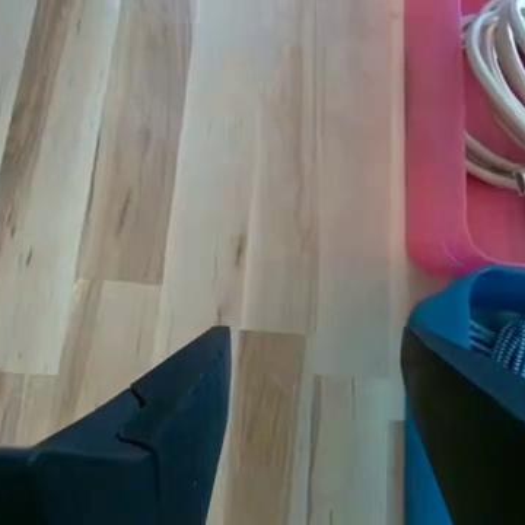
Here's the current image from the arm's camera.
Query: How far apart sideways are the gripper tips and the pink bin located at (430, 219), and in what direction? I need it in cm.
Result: right by 7.5 cm
